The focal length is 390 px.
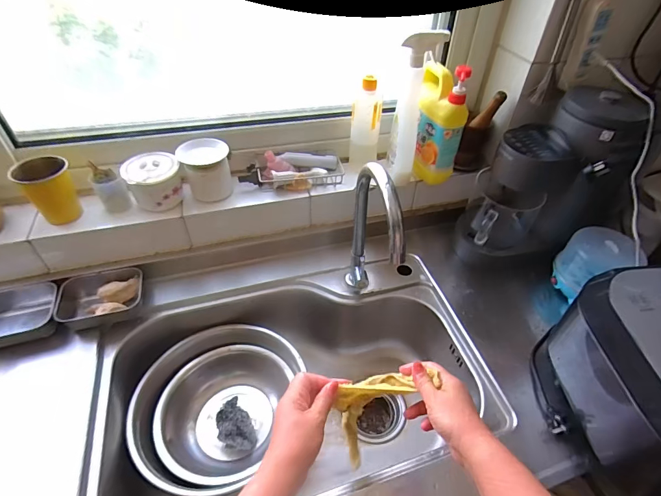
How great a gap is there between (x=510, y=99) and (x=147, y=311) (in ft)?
2.800

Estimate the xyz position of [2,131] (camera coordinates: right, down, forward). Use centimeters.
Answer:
(-54.8, -19.5, 70.0)

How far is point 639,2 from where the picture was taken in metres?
0.711

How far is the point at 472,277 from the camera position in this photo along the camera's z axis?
865 millimetres

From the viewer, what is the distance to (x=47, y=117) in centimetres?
80.4

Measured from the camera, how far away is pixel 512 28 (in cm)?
76.6

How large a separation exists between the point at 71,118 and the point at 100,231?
0.259 meters

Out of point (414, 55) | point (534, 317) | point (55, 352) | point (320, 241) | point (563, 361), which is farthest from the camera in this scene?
point (320, 241)

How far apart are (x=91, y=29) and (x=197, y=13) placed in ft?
0.714

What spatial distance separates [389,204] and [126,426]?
0.587 meters

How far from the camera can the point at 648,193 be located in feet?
2.587

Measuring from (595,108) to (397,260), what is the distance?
0.491 meters

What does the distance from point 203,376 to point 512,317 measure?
77.0 centimetres

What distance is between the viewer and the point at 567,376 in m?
0.615

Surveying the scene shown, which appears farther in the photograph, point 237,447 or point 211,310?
point 211,310

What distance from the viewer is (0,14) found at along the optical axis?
69.9 cm

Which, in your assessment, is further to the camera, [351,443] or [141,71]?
[141,71]

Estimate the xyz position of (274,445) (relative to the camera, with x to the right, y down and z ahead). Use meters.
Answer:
(-0.057, 0.205, 0.406)

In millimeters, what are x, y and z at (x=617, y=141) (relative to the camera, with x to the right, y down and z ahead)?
(549, -203, 692)

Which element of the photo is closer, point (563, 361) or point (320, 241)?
point (563, 361)

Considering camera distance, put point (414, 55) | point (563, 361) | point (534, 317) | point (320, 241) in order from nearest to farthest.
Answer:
point (563, 361) < point (414, 55) < point (534, 317) < point (320, 241)

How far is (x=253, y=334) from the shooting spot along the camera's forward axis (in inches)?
32.11

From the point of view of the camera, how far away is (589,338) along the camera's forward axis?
21.89 inches
